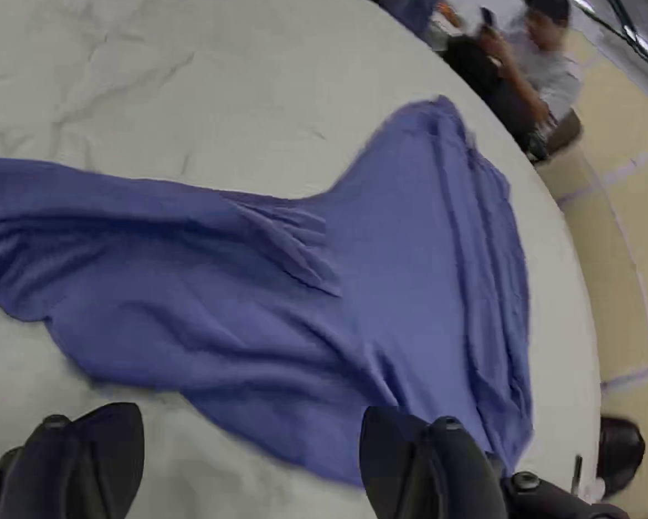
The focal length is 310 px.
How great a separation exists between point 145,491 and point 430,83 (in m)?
0.66

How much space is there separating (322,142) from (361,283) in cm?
11.7

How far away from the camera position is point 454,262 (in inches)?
11.28

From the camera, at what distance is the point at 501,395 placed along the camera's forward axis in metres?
0.24

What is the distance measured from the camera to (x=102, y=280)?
110 millimetres

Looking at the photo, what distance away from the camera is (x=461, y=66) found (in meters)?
1.25

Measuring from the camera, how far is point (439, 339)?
0.23 meters

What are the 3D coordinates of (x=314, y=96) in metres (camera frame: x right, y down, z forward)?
(-0.003, -0.147, 0.263)

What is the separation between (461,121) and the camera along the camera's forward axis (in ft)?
1.39

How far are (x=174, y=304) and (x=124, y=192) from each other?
2.17 inches

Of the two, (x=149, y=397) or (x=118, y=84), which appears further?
(x=118, y=84)

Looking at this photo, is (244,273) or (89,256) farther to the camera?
(244,273)

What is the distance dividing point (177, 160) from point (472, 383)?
276 millimetres

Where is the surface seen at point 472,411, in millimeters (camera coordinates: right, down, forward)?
(129, 123, 230)

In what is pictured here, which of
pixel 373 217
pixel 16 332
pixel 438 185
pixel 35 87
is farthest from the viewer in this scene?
pixel 438 185

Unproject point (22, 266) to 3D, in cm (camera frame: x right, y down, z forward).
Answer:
(-12.4, 0.3, 8.9)

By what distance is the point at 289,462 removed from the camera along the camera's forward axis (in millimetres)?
132

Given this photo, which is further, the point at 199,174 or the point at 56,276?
the point at 199,174

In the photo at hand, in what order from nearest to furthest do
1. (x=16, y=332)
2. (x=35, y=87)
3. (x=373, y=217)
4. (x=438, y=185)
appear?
(x=16, y=332) < (x=35, y=87) < (x=373, y=217) < (x=438, y=185)

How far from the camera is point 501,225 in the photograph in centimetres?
36.8

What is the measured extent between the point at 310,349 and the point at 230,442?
5.9 cm

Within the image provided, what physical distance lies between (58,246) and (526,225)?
26.59 inches

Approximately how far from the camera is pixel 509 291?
32.4 cm
